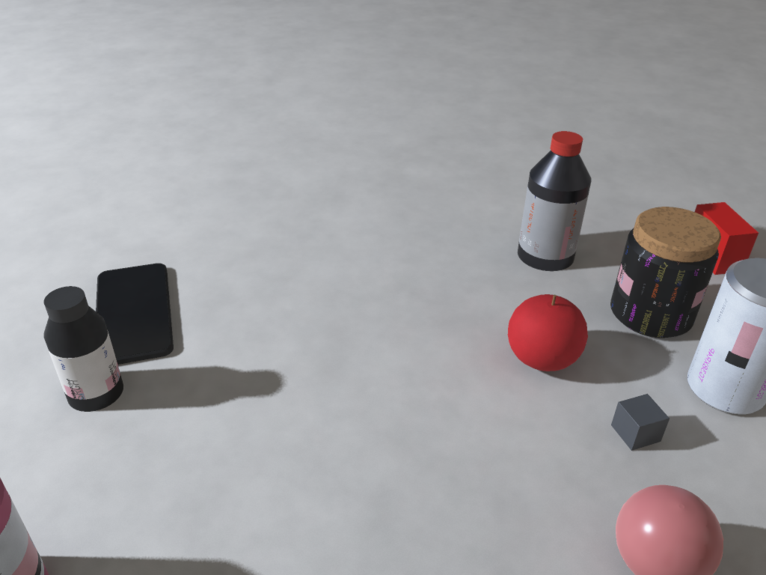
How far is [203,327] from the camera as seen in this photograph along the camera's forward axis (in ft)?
2.246

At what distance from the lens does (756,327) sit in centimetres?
54.6

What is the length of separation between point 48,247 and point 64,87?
479 mm

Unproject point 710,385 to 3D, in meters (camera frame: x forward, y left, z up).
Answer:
(0.598, -0.276, -0.083)

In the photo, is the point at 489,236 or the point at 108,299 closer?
the point at 108,299

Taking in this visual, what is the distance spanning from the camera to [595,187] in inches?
35.89

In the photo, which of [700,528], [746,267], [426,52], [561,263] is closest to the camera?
[700,528]

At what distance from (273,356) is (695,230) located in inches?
15.78

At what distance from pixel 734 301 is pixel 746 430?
4.68 inches

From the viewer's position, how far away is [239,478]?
1.788 ft

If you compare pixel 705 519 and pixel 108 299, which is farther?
pixel 108 299

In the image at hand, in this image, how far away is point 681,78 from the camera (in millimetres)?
1216

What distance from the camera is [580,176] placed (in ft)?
2.323

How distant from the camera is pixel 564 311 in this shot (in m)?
0.612

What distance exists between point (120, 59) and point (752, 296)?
1109 mm

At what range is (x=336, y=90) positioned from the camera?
115.4 cm

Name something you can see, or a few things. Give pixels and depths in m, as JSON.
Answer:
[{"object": "block", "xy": [639, 421], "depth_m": 0.559}, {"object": "phone", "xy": [136, 311], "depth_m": 0.689}]

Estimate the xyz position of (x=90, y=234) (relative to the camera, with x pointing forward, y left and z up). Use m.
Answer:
(0.810, 0.335, 0.060)
